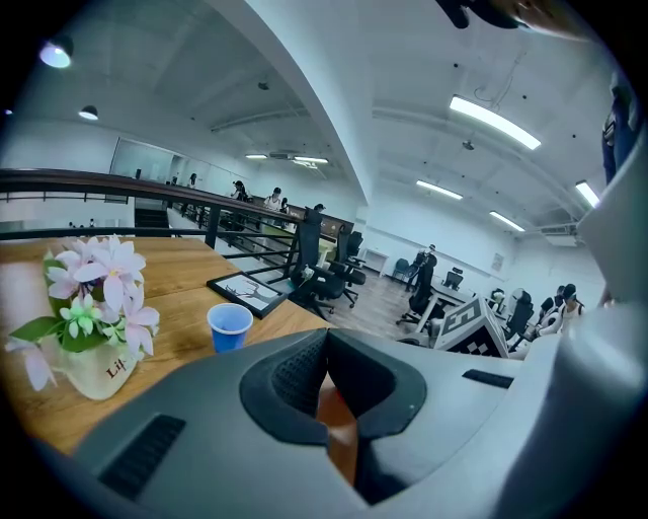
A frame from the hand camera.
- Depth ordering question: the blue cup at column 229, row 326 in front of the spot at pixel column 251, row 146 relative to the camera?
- yes
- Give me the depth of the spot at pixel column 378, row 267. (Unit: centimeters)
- 508.6 cm
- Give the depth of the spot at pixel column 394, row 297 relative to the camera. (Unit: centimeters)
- 341.4 cm
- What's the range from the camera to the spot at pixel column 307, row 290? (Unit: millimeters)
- 1470 mm
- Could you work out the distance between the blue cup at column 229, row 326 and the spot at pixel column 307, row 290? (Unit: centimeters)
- 125.0 cm
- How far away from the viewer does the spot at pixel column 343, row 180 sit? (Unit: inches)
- 197.6 in
